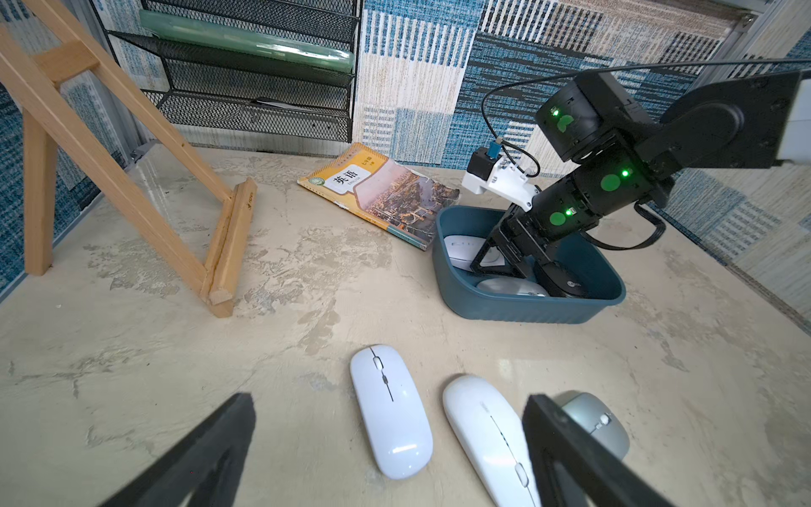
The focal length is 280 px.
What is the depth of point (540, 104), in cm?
62.3
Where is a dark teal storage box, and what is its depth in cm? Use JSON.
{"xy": [466, 220], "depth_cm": 43.1}
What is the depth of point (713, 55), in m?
0.601
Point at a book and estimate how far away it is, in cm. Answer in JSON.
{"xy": [395, 197], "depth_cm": 50.9}
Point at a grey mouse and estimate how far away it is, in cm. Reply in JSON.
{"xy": [589, 412], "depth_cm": 28.1}
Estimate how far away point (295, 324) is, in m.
0.321
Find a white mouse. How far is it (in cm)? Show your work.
Pixel: (398, 430)
Edge pixels: (363, 419), (421, 402)
Span in the image = √((421 - 363)² + (419 - 402)²) = 60 px
True span ≈ 5.4 cm
Depth = focal length × true span / span in the image = 280 × 5.4 / 60 = 25.2 cm
